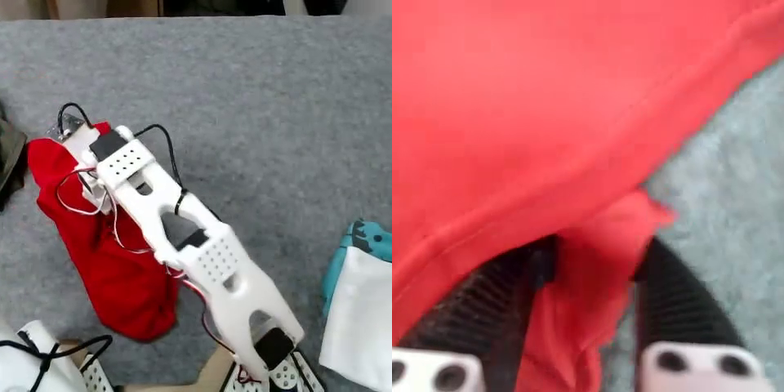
> I need the actual distance from the point at (577, 275) to the point at (526, 17), not the on-screen one.
Approximately 7.7 cm
> Given the point at (577, 275) and the point at (526, 17), return the one farther from the camera.
The point at (577, 275)
> Range to the red shirt at pixel (526, 106)?
Approximately 10.2 cm
> Find the distance between the point at (576, 260) and the camera.
Approximately 11.8 cm
